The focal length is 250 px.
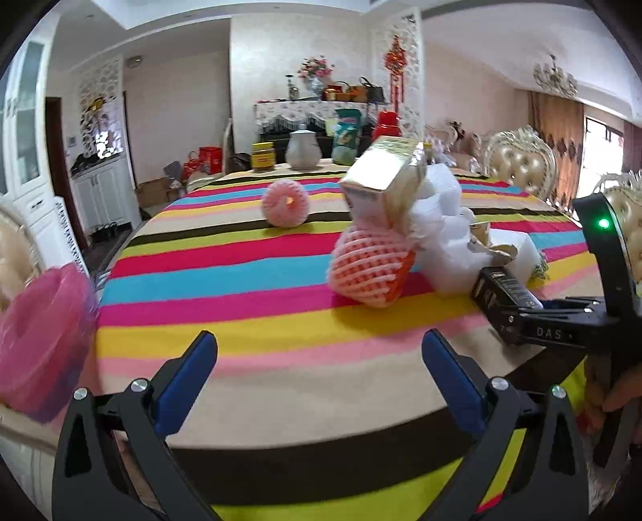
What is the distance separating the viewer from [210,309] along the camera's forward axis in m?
0.234

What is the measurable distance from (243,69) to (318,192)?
2.603 metres

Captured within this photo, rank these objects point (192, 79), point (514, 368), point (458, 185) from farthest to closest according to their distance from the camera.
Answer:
1. point (192, 79)
2. point (458, 185)
3. point (514, 368)

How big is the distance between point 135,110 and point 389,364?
14.846 ft

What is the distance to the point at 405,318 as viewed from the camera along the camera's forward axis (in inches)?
8.65

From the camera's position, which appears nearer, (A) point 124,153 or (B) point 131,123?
(A) point 124,153

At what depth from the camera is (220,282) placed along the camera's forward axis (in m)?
0.274

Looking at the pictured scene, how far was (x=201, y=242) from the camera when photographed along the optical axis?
0.367 meters

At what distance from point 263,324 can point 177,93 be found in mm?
4140

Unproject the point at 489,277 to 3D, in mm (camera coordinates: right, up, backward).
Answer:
(173, -14, -210)

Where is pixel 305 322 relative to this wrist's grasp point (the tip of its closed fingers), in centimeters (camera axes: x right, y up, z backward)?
(-1.3, -1.8, -9.0)

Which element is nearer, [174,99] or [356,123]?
[356,123]

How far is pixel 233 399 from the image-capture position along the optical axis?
150 mm

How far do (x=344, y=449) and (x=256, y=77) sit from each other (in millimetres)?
3050

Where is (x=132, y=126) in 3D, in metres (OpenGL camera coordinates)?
(-2.997, 2.195, -2.620)

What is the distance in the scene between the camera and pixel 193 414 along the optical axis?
5.32 inches

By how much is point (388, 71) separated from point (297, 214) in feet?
9.754

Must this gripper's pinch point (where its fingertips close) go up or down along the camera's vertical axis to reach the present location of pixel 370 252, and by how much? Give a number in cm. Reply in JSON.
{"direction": "up", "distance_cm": 4.5}

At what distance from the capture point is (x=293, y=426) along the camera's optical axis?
0.444ft

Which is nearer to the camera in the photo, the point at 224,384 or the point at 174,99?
the point at 224,384

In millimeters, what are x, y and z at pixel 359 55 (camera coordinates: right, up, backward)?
(498, 2629, -2264)

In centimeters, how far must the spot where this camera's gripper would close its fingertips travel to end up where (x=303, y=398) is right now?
6.5

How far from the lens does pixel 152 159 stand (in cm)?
302.8

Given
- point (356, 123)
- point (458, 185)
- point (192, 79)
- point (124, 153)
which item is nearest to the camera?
point (458, 185)

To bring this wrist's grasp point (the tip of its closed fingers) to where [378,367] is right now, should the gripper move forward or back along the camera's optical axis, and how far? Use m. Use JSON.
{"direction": "forward", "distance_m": 0.045}

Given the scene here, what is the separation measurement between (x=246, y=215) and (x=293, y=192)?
13.2 cm

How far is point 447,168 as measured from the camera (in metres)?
0.262
